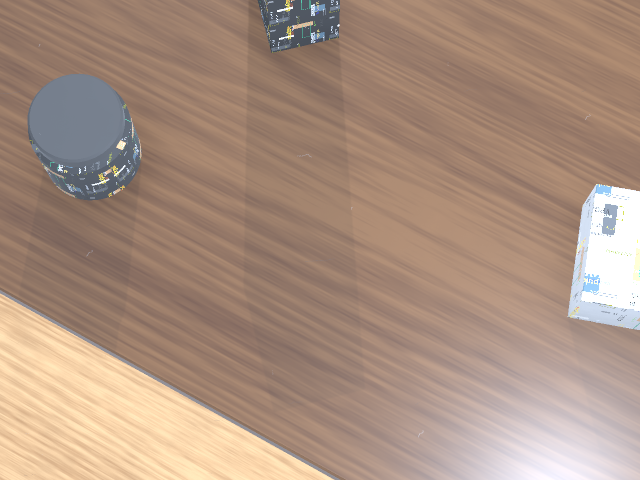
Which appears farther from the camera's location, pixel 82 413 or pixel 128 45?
pixel 82 413

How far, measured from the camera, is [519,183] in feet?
3.70

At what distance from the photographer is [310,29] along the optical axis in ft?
3.73

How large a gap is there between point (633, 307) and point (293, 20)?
0.38 m

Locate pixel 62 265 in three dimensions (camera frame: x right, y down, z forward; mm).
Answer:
(-226, 22, 1104)

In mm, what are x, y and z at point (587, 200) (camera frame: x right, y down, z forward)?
(233, -34, 1096)

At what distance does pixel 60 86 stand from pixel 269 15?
7.46 inches

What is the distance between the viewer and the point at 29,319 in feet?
6.54

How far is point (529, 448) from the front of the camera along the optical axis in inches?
41.67

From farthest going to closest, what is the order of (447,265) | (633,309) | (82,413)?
(82,413), (447,265), (633,309)

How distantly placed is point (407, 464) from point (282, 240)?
0.732ft

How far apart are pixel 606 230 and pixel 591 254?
0.03m

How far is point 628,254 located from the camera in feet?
3.42

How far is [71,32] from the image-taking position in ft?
3.83

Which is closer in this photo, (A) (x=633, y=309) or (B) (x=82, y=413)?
(A) (x=633, y=309)

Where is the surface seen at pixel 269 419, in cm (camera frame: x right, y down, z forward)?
(-4.3, 15.2, 106.5)

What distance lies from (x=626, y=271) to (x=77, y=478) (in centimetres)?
113.3

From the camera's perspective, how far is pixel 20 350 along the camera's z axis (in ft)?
6.50

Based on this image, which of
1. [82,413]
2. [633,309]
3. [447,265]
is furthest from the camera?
[82,413]

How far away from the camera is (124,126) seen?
105.3 centimetres

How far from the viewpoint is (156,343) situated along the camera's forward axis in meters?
1.08

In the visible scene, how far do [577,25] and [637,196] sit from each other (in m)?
0.20
